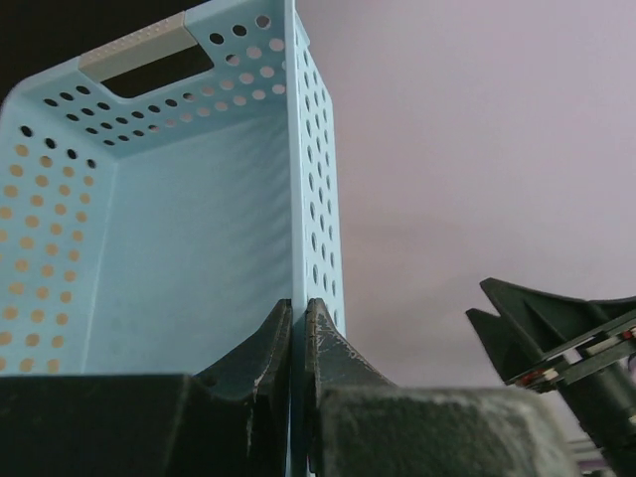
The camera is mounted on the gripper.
**Question:** Relative to the camera, is the surface at (x=505, y=171) nearer than the surface at (x=151, y=102)? Yes or no?
**Answer:** no

**Question:** Compared with the surface at (x=381, y=87), is the surface at (x=534, y=372) farther from the camera? Yes or no?
**Answer:** no

**Question:** Need to know the nearer one: the surface at (x=37, y=355) or the surface at (x=531, y=189).
**Answer:** the surface at (x=37, y=355)

**Question:** Could you check if the surface at (x=62, y=52) is closer to the camera than 0.3 meters? Yes or no?
**Answer:** no

